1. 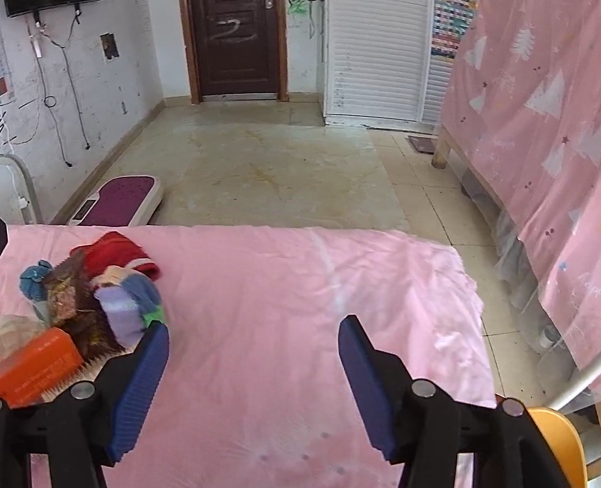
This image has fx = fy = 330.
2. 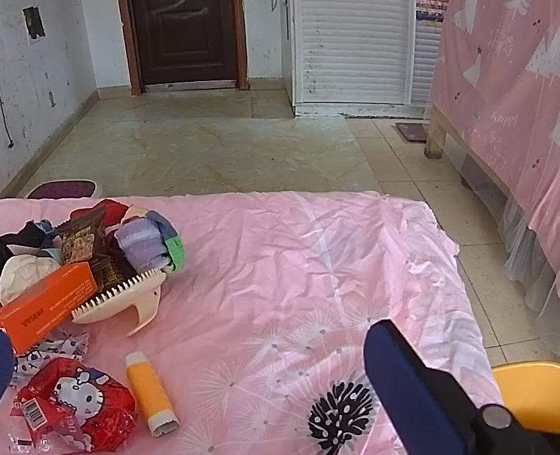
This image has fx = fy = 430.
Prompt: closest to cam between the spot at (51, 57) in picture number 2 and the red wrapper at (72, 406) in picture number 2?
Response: the red wrapper at (72, 406) in picture number 2

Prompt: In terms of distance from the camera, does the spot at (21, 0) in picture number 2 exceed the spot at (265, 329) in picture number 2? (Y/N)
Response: Y

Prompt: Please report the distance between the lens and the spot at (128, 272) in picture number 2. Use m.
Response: 0.30 meters

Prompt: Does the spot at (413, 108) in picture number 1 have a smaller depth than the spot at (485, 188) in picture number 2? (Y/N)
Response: N

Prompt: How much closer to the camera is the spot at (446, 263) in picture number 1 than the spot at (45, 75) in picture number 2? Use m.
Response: 1.78 meters

